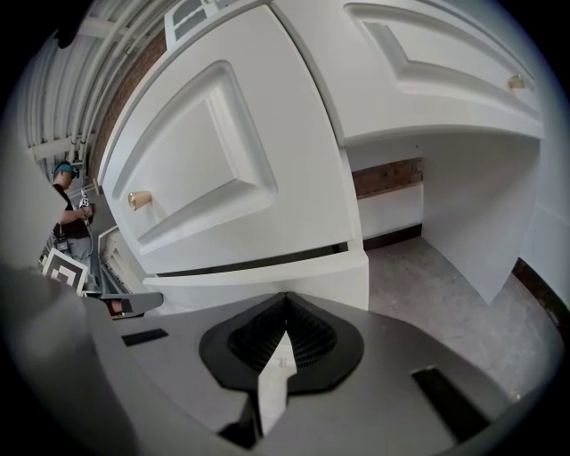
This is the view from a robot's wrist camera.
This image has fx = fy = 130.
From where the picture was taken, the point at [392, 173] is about 0.60 meters away.
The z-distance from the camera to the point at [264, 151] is 0.08 meters.
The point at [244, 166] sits 0.09 meters from the camera.
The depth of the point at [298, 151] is 0.08 meters.
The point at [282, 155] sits 0.08 meters from the camera.
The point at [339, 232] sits 0.10 meters from the camera.
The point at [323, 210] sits 0.09 meters from the camera.
